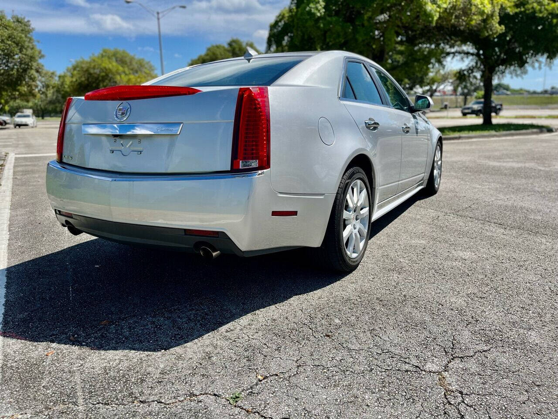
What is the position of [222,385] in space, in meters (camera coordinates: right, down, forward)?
(-0.27, 0.82, 2.24)

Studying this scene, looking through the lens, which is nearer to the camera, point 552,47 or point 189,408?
point 189,408

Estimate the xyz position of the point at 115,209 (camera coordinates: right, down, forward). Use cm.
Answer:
(-101, 0, 295)

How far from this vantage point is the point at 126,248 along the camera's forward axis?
14.3 feet

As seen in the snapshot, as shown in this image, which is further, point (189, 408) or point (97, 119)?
point (97, 119)

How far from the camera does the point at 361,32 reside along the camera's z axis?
685 inches

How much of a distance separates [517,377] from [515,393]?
0.49 ft

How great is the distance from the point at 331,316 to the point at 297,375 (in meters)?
0.69

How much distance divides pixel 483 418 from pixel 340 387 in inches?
24.1

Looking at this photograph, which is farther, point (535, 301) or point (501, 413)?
point (535, 301)

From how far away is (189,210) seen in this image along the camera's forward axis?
2.77 m

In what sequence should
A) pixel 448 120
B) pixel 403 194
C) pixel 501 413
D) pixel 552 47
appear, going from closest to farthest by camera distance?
pixel 501 413, pixel 403 194, pixel 552 47, pixel 448 120

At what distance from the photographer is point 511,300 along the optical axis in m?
3.15

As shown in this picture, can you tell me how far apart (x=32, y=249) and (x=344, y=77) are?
313cm

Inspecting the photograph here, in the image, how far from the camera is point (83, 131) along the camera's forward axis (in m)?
3.25

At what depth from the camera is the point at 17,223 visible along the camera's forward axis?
5293 mm

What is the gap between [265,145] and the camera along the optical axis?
2768 mm

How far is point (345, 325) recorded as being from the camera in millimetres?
2824

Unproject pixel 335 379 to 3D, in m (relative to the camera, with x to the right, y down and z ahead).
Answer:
(0.27, 0.81, 2.27)

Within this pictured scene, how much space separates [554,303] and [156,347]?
2.51 meters

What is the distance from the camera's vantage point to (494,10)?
1862cm

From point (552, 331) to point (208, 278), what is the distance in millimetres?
2265

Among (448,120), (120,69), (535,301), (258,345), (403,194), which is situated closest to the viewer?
(258,345)
